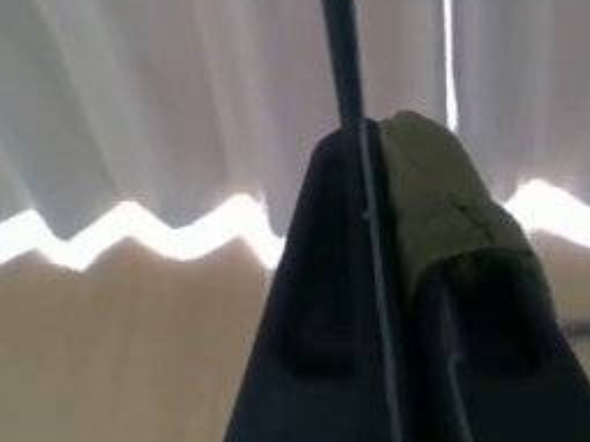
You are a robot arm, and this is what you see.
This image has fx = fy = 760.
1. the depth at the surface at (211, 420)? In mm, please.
roughly 971 mm
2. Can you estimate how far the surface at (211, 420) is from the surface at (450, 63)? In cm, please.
roughly 53.5 cm
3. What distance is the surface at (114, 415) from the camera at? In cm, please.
roughly 99.0 cm
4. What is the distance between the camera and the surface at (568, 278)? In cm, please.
roughly 100.8 cm
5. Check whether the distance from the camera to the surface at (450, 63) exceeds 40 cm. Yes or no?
yes
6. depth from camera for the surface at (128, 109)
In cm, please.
roughly 96.7 cm
